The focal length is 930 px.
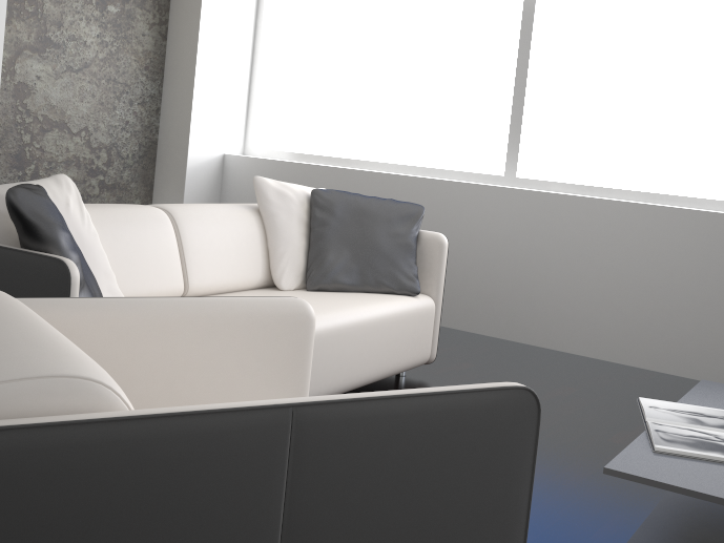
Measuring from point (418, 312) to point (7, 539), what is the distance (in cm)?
304

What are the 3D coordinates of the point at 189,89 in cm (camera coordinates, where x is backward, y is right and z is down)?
(-605, -114, -120)

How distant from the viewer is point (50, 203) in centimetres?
245

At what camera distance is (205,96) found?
6.13 metres

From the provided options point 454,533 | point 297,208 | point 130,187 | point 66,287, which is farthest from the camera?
point 130,187

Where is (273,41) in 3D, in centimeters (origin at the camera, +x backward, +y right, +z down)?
(-663, -64, -167)

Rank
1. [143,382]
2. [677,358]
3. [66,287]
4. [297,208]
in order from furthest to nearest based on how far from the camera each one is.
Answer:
[677,358] > [297,208] > [66,287] > [143,382]

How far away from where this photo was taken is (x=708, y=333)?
4.73 metres

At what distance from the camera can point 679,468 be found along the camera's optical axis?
2262mm

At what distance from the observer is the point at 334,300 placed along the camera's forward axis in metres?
3.76

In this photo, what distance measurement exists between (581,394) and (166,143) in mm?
3341

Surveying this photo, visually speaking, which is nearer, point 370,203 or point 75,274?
point 75,274

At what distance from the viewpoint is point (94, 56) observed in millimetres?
5656

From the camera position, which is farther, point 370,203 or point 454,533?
point 370,203

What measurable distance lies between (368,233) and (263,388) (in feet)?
7.04

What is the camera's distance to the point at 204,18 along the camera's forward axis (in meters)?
6.00

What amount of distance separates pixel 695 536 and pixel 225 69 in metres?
4.58

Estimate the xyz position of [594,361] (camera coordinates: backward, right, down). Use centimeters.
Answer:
(-497, 124, 48)

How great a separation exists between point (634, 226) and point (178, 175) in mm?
2976

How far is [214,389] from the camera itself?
6.45ft

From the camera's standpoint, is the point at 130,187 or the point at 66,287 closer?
the point at 66,287

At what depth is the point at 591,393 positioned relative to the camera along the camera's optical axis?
14.0 ft

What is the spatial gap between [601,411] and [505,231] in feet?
5.15
